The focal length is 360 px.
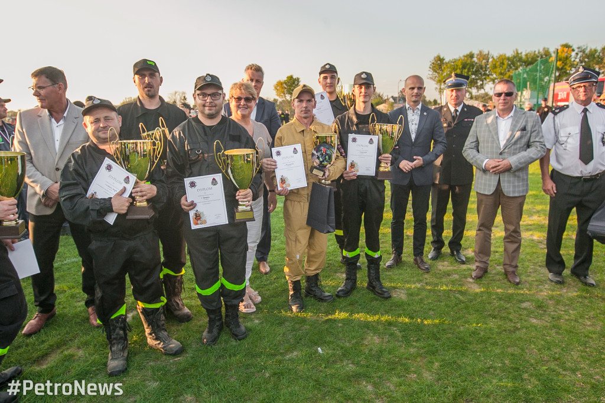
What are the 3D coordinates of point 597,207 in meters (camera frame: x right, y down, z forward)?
(3.97, 0.08, 4.80)

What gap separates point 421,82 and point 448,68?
56.8 metres

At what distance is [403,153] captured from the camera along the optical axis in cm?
530

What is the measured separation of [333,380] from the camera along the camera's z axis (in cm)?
302

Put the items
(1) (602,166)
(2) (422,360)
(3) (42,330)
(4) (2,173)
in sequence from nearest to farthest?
(4) (2,173) < (2) (422,360) < (3) (42,330) < (1) (602,166)

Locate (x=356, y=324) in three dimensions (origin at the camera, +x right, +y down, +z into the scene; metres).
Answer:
(0.60, 1.35, 3.92)

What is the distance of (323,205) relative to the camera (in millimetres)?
4090

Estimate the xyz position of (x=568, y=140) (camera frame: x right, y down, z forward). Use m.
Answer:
(3.61, -0.83, 4.83)

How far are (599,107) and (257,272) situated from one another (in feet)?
17.4

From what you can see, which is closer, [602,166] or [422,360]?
[422,360]

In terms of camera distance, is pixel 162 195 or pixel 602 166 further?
pixel 602 166

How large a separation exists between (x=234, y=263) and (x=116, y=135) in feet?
5.23

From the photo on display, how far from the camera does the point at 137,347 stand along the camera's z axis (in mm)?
3578

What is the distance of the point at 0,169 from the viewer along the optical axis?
2.75 m

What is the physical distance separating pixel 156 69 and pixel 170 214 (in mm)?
1640

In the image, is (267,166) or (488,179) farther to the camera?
(488,179)

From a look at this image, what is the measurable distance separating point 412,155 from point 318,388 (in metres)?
3.54

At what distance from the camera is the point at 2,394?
2.79 m

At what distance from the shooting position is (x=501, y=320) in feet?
13.0

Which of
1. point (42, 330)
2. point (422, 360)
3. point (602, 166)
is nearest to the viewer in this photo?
point (422, 360)

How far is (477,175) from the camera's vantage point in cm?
521

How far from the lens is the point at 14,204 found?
279cm

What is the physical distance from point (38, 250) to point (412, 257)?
16.9 feet
